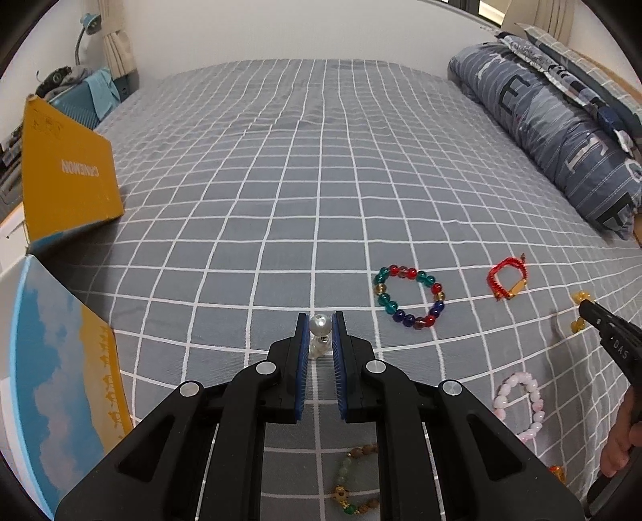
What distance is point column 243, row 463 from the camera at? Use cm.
3.8
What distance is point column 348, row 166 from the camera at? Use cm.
33.6
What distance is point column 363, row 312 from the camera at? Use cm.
19.2
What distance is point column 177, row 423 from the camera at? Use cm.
4.6
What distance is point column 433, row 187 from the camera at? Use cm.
31.5
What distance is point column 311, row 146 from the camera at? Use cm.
37.5
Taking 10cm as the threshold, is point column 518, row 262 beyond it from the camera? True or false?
True
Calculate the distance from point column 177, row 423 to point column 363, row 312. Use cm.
16.2
